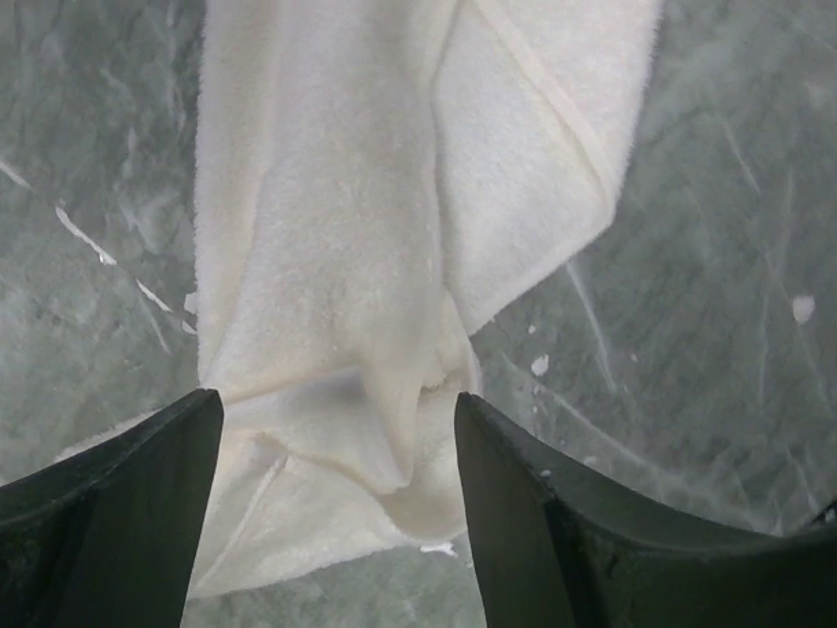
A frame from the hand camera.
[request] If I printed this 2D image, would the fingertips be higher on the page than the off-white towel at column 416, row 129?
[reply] No.
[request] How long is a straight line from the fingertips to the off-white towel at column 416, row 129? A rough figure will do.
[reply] It's 0.11m.
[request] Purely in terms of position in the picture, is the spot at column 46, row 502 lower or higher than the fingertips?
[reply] The spot at column 46, row 502 is lower in the picture.
